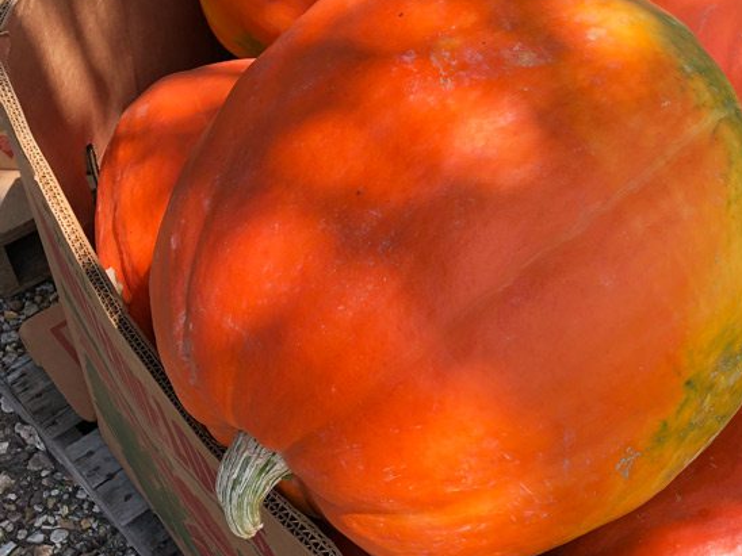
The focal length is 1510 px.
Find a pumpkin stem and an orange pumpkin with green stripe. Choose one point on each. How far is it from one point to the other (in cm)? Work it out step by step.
Pumpkin stem: pixel (247, 483), depth ≈ 107.6 cm
Orange pumpkin with green stripe: pixel (466, 257), depth ≈ 103.7 cm
Offset in the image plane ≈ 22.6 cm
Depth offset = 107.6 - 103.7 = 3.9 cm
Total distance = √(offset in the image plane² + depth offset²) = √(22.6² + 3.9²) = 22.9 cm
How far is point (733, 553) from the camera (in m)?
1.197
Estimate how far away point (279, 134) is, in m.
1.103
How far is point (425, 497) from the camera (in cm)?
105.5
